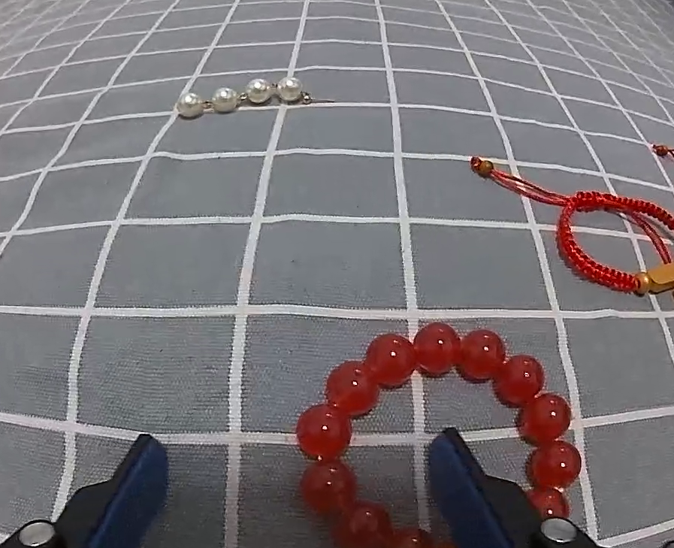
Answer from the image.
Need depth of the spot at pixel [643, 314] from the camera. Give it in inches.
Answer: Roughly 5.6 in
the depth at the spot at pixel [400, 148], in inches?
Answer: Roughly 7.2 in
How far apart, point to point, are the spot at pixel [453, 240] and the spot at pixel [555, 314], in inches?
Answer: Roughly 1.7 in
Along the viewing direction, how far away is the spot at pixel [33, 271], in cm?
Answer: Roughly 13.8 cm
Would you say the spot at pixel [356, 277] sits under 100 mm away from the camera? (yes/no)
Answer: No
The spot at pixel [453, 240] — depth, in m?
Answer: Roughly 0.155 m
